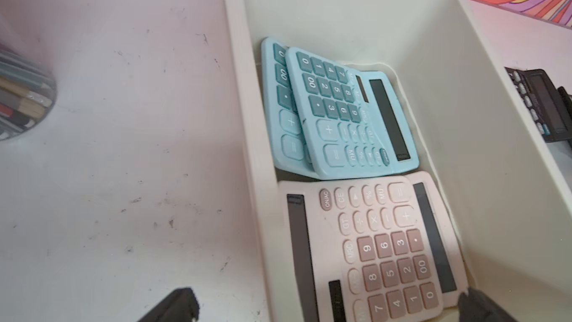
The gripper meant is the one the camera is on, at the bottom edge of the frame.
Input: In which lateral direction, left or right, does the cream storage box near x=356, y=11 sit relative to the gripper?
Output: right
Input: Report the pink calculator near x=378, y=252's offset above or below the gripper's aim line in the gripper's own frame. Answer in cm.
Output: down 9.6 cm
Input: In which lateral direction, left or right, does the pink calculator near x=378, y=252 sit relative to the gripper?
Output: right
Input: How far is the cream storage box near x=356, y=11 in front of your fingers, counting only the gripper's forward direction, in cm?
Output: approximately 23.8 cm
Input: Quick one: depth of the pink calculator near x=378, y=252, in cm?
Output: approximately 24.0 cm
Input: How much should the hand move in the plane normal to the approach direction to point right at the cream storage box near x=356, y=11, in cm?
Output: right 3.1 cm; up 7.3 cm
